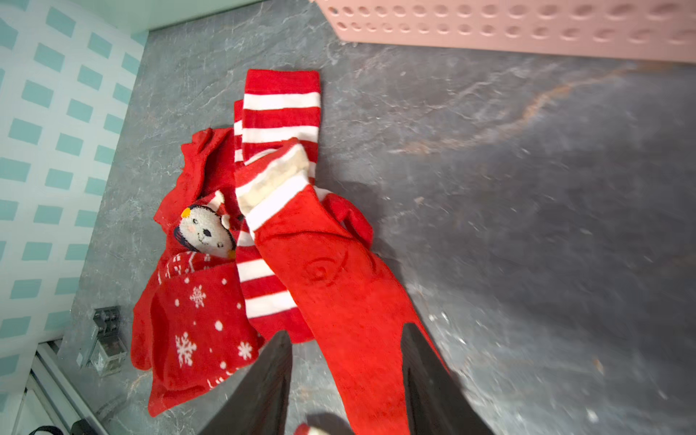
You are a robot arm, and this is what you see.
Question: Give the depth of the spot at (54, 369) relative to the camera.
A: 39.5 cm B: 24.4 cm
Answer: A

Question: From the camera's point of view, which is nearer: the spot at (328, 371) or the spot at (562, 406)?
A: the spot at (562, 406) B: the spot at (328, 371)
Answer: A

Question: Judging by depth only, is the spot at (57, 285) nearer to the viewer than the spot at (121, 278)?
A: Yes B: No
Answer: B

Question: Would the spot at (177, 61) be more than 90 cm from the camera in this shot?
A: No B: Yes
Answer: A

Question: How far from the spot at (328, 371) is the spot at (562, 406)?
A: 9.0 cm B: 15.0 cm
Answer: B

